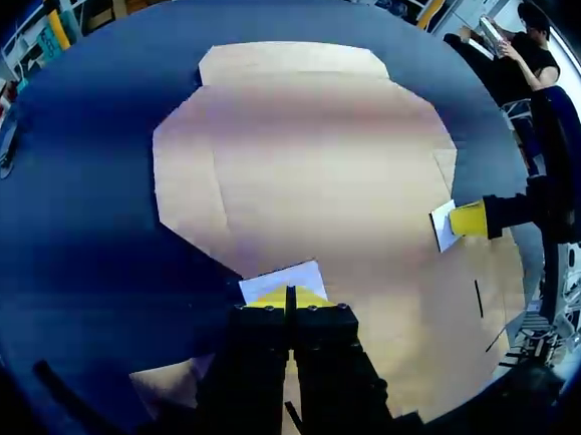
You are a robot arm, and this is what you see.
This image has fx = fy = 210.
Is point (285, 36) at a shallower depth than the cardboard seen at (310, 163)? nope
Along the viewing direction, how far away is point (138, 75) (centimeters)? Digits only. 12.1
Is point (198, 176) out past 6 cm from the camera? yep
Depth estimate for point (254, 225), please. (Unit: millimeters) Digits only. 113
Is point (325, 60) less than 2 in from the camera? nope
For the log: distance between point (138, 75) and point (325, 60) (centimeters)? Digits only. 17.4
